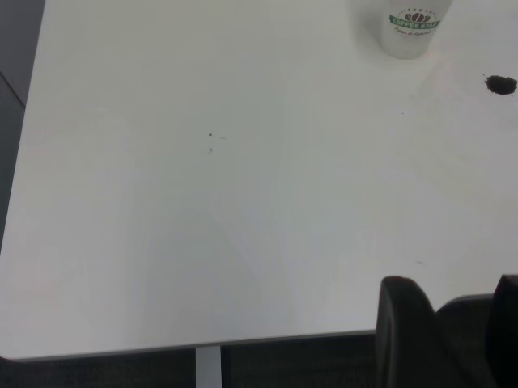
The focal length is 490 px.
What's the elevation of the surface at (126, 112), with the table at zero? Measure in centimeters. 0.0 centimetres
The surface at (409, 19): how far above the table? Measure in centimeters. 6.5 centimetres
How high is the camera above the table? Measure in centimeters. 46.7 centimetres
